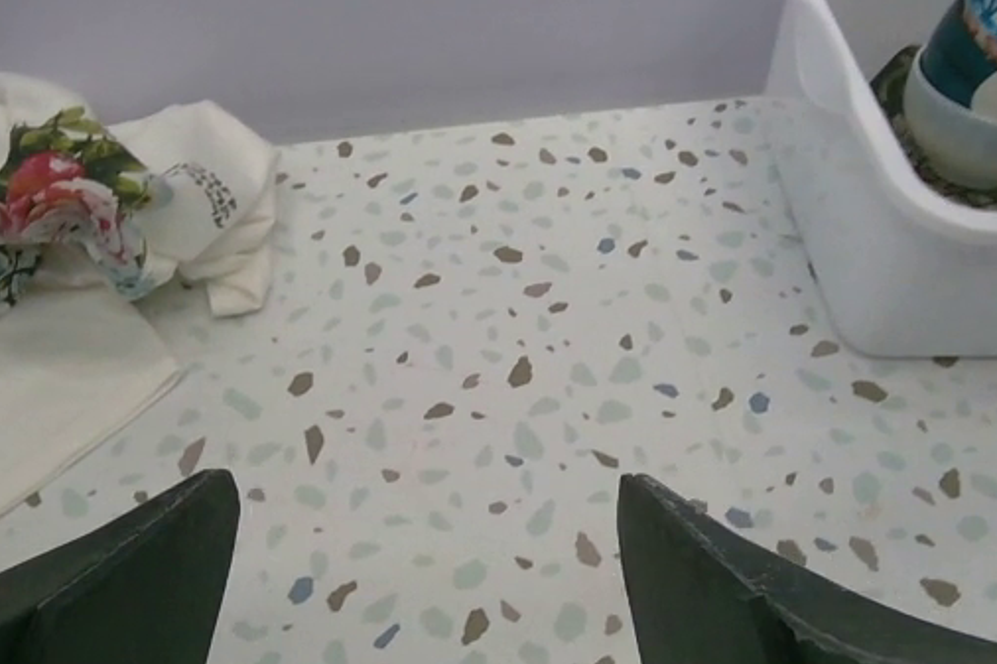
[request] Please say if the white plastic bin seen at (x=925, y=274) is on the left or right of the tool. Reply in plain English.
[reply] With the gripper as reference, the white plastic bin seen at (x=925, y=274) sits to the right.
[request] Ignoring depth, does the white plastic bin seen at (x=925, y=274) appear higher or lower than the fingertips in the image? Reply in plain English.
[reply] The white plastic bin seen at (x=925, y=274) is higher in the image.
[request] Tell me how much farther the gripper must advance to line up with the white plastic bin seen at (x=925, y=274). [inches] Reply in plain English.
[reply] In the gripper's forward direction, the gap from the tips to the white plastic bin seen at (x=925, y=274) measures 9.0 inches.
